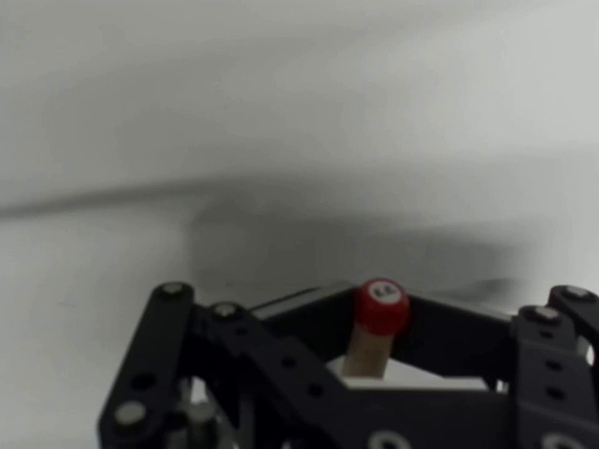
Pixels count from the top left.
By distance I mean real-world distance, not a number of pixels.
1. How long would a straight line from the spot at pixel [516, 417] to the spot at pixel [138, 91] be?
13.1 centimetres
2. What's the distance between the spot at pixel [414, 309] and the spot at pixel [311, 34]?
8.7 centimetres
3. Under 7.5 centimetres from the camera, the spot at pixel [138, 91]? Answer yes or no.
No
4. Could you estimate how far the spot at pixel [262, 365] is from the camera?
9.4 centimetres
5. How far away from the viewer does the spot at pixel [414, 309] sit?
13.3 centimetres
